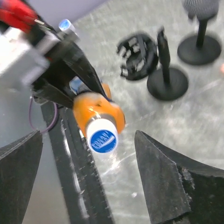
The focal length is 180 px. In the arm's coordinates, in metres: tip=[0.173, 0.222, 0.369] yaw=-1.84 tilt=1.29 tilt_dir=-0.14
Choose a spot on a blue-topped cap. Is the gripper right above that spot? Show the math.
Blue-topped cap: at (103, 135)
Spot straight below the gripper: (99, 140)
Gap right in the image ~ 0.004 m
Gap up in the image ~ 0.004 m
Image right, in the arm's axes = (cos(yaw), sin(yaw)) = (cos(-1.84), sin(-1.84)) = (-0.266, -0.964)
Image up, in the arm's axes = (-sin(yaw), cos(yaw)) = (0.964, -0.266)
Move = gap right * image right + gap up * image up = 0.004 * (-0.266, -0.964) + 0.004 * (0.964, -0.266) = (0.003, -0.005) m
New position = tip + move = (0.173, 0.222) + (0.003, -0.005) = (0.176, 0.217) m
Length of the move = sqrt(0.003**2 + (-0.005)**2) = 0.006 m
Lined up (within 0.02 m)? 0.006 < 0.02, so yes
